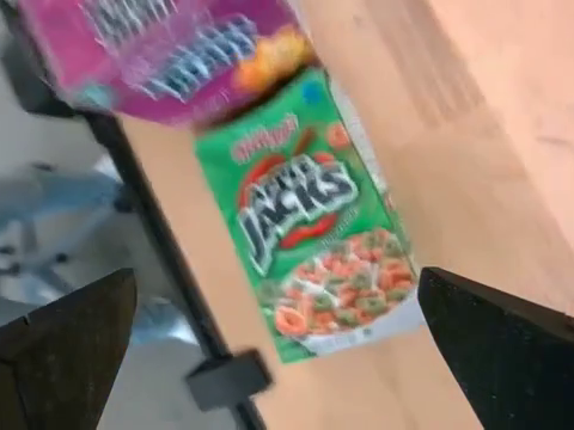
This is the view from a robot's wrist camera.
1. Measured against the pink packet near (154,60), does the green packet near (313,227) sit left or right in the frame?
Right
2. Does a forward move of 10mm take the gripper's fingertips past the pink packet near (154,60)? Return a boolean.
False
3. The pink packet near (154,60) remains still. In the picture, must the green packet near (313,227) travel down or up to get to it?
Up
